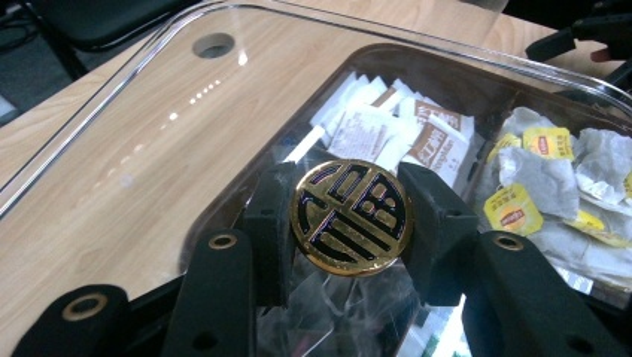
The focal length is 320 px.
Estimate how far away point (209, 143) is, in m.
0.30
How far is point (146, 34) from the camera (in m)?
0.77
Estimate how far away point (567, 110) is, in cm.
23.4
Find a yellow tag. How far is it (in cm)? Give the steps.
Pixel: (510, 208)
Edge pixels: (492, 226), (531, 202)
Size in pixels = √((531 − 492)² + (226 − 202)²) = 46 px
Actual size ≈ 2.7 cm
Depth = focal length × actual size / size in pixels = 320 × 2.7 / 46 = 18.8 cm
